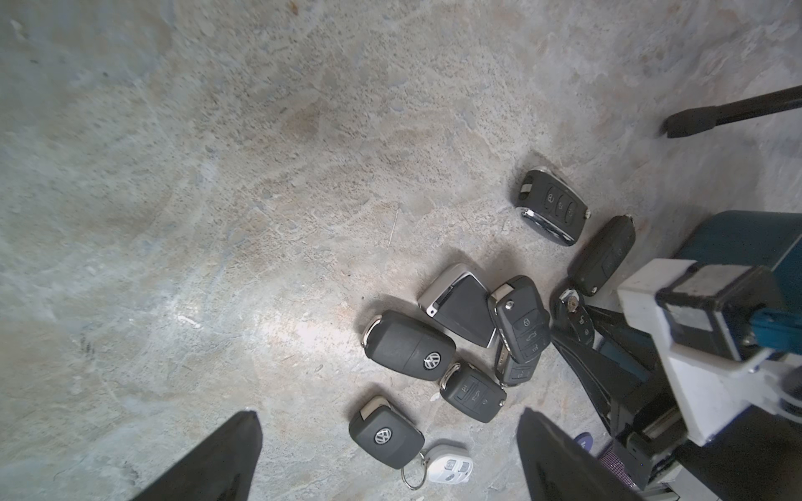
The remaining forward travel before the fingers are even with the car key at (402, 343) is 2.8 inches.
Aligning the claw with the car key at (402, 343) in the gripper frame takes 0.3 inches right and 1.3 inches down.
